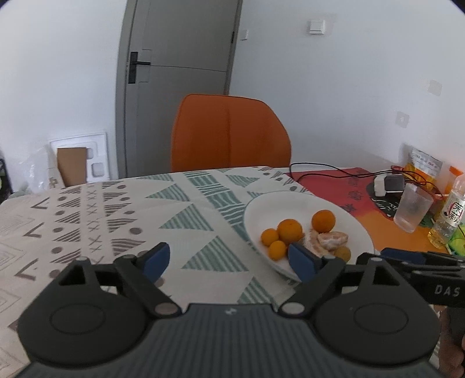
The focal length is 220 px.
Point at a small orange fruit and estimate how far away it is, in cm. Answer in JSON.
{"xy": [276, 251], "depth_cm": 26.2}
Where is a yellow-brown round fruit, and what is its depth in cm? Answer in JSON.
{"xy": [323, 221], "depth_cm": 31.4}
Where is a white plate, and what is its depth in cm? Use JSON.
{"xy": [264, 213], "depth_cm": 33.1}
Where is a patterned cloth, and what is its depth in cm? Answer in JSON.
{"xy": [194, 211], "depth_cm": 34.7}
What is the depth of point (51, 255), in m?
0.206
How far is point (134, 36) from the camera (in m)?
1.068
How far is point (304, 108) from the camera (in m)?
1.010
